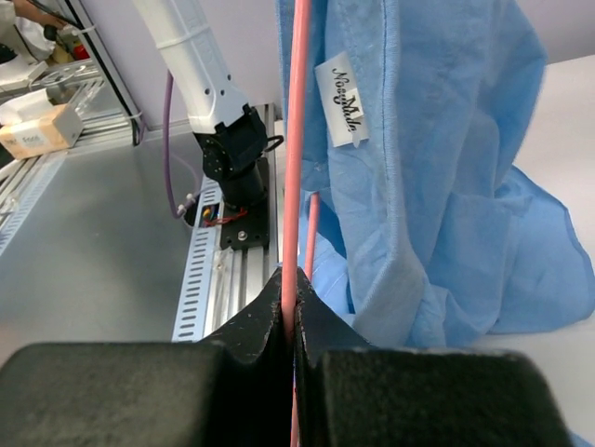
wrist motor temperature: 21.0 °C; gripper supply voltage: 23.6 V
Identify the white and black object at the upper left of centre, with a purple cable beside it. It looks like part of another robot arm.
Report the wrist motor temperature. 21.0 °C
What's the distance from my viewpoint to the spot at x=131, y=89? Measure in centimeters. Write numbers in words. Seventy-four centimetres
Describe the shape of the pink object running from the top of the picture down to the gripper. long and thin, like a rod
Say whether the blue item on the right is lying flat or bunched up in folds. It is bunched up in loose folds.
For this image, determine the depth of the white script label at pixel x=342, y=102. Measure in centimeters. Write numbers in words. Fourteen centimetres
